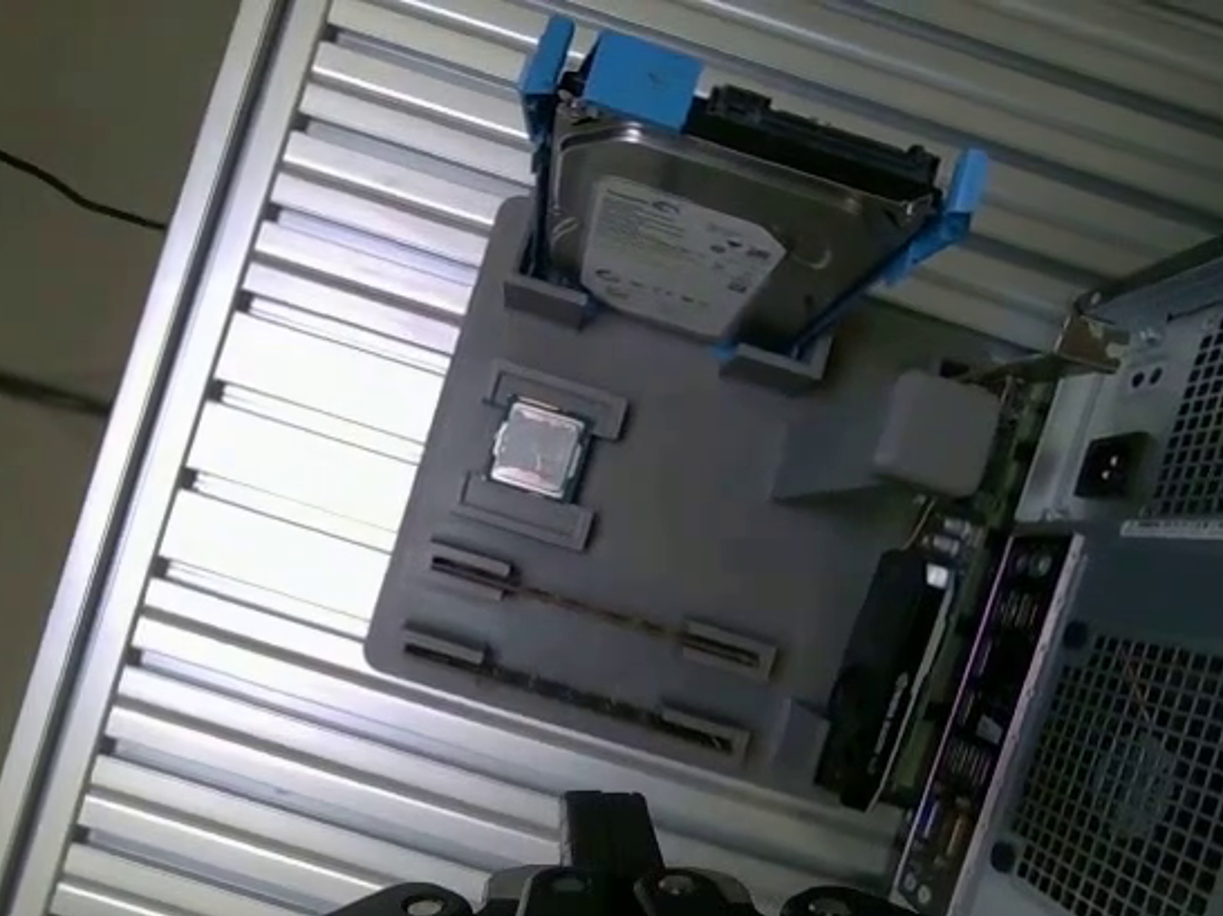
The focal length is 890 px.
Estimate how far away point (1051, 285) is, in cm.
37.7
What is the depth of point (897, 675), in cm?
29.9
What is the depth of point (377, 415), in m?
0.373
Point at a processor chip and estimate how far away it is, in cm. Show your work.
Pixel: (536, 453)
Edge pixels: (496, 435), (581, 462)
Apparent span = √((581 − 496)² + (462 − 435)²) = 89 px
Actual span ≈ 3.6 cm
Depth = focal length × actual span ÷ apparent span = 890 × 3.6 ÷ 89 = 36.0 cm
